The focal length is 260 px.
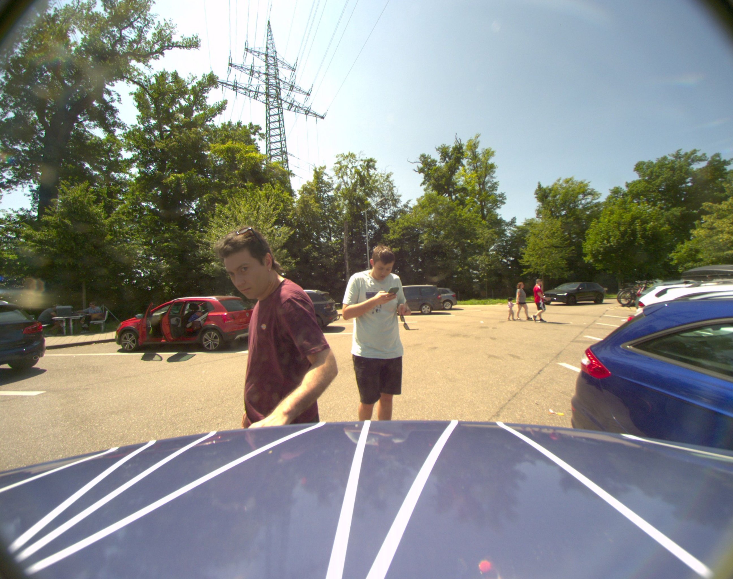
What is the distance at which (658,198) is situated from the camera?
4553cm

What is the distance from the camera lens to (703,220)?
14.7m

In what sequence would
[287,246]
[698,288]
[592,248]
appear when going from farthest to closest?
[592,248]
[287,246]
[698,288]

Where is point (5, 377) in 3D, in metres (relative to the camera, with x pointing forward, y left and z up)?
(5.64, 7.94, -1.86)

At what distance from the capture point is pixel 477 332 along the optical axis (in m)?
9.21

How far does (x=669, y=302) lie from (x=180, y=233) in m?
25.5

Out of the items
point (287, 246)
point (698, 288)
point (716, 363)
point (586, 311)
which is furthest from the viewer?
point (287, 246)

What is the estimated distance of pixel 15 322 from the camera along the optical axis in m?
5.33

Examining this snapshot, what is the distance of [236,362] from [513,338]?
8.84 m

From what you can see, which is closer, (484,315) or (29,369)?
(29,369)

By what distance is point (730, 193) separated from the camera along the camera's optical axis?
1396cm

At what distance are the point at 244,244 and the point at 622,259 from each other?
108 ft

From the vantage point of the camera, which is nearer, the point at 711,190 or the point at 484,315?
the point at 484,315

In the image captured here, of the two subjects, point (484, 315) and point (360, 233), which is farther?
point (360, 233)

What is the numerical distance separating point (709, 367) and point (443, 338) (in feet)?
23.6

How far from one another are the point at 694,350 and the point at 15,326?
32.3ft

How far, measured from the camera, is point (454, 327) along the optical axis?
10.5m

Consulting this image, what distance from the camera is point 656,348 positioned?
60.2 inches

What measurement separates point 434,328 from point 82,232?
16.8 metres

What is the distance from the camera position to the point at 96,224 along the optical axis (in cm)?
1224

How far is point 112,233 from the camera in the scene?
491 inches

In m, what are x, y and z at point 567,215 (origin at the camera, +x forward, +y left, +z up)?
(37.39, -28.97, 11.23)

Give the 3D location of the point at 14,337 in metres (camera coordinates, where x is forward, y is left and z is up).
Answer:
(5.17, 7.11, -0.91)
